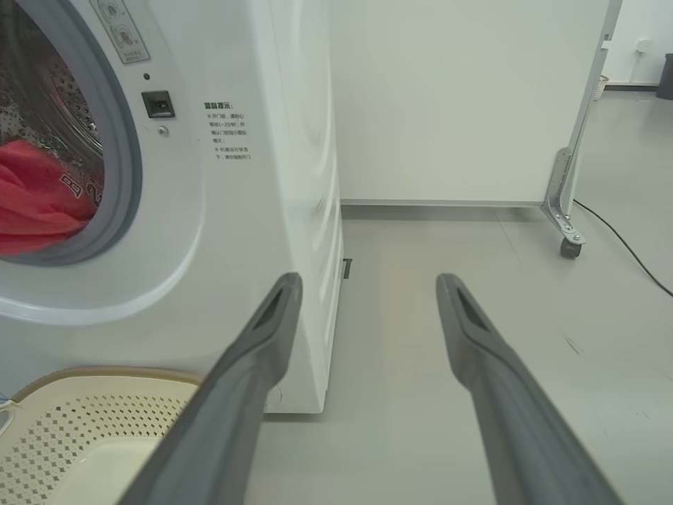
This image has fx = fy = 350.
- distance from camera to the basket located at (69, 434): 19 inches
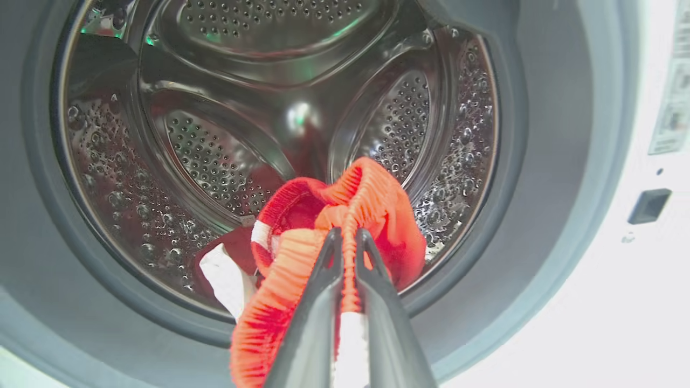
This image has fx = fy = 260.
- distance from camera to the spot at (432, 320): 7 inches
